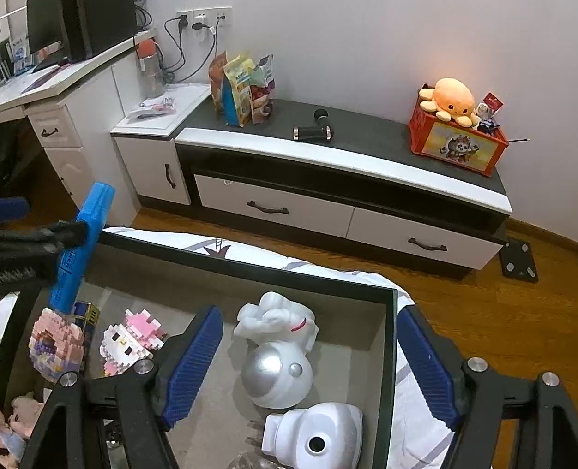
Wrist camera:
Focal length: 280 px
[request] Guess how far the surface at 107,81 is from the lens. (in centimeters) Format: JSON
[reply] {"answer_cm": 77.6}
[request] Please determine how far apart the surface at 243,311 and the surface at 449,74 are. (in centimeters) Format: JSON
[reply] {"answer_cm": 106.6}
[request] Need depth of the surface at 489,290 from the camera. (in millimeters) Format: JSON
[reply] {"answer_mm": 991}
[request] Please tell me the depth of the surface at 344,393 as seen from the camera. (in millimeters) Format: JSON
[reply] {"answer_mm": 176}
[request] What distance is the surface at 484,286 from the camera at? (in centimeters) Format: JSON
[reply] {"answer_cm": 100.5}
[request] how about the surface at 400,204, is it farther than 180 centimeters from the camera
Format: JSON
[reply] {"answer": false}
